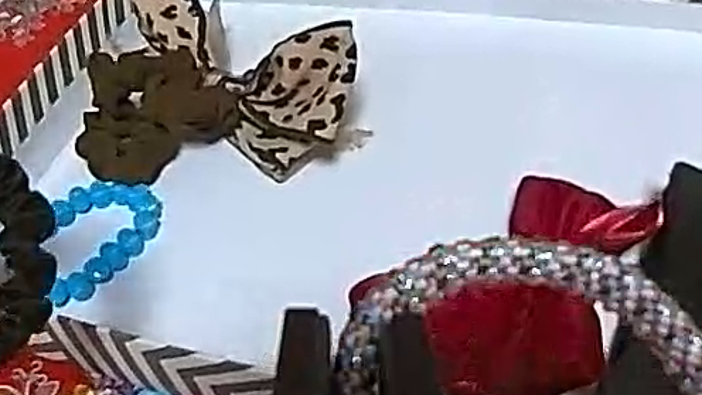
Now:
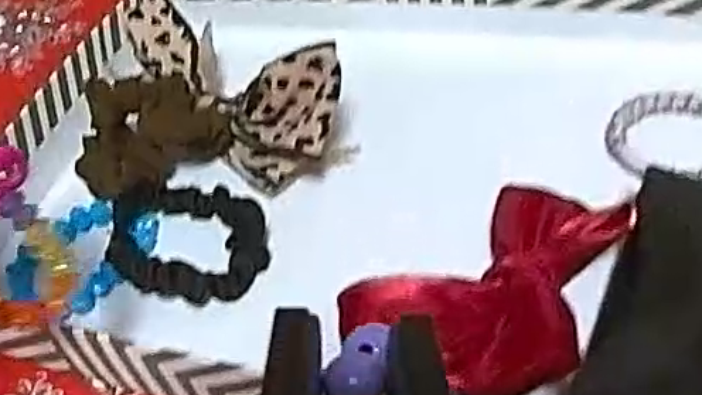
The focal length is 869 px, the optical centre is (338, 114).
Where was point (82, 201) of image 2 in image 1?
[82, 181]
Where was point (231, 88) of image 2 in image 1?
[240, 66]
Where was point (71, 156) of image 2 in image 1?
[71, 133]
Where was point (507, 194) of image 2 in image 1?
[528, 185]
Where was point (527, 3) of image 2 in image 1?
out of view
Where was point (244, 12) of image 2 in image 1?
out of view
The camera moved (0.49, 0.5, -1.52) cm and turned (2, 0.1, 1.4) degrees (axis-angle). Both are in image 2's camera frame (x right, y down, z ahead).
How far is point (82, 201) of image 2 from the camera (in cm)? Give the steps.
In image 1: (82, 181)
Lens distortion: too large to triangulate
Estimated depth ~ 37.6 cm
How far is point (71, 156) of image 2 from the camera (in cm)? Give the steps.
In image 1: (71, 133)
Lens distortion: too large to triangulate
Estimated depth ~ 40.0 cm
